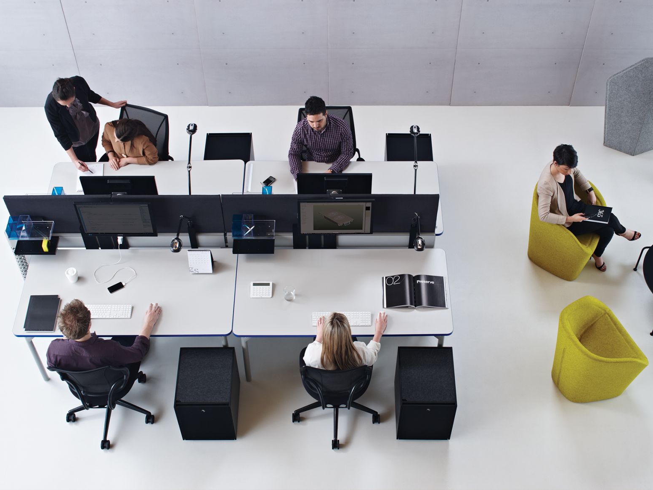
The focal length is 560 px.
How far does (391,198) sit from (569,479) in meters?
2.00

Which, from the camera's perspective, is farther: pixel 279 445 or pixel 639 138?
pixel 639 138

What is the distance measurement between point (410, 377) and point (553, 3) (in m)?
3.98

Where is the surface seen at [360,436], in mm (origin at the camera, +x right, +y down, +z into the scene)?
(217, 1206, 3518)

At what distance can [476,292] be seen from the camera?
4346mm

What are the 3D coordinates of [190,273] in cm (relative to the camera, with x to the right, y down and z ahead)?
(-90, 19, 371)

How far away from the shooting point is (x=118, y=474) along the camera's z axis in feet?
11.0

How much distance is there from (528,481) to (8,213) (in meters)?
4.64

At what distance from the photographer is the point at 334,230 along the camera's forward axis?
3.61m

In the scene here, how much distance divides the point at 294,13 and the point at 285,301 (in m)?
3.14

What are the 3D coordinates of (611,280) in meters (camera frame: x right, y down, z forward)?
(2.26, 0.28, 4.40)

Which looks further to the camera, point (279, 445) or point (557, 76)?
point (557, 76)

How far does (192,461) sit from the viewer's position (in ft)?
11.2

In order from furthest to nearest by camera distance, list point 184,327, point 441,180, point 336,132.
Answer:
point 441,180 → point 336,132 → point 184,327

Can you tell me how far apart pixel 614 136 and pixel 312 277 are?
363 cm

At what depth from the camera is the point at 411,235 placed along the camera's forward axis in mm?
3761

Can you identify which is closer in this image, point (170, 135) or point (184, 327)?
point (184, 327)

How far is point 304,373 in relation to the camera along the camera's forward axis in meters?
3.21

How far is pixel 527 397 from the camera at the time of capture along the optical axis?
12.1ft

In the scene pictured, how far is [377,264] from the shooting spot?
3.73m

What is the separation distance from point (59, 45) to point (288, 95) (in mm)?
2313

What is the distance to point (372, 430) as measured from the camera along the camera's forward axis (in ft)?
11.6

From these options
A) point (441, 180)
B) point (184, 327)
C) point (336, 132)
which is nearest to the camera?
point (184, 327)
